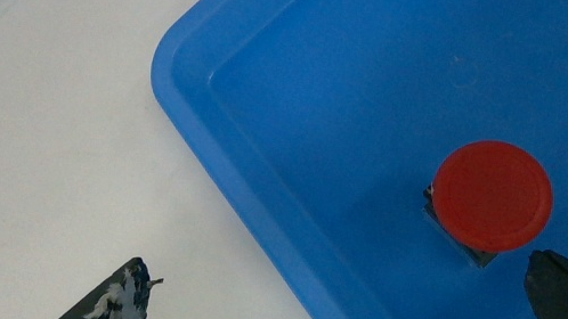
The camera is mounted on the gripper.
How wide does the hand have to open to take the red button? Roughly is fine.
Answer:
approx. 4cm
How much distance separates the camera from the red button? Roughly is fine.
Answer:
approx. 15cm
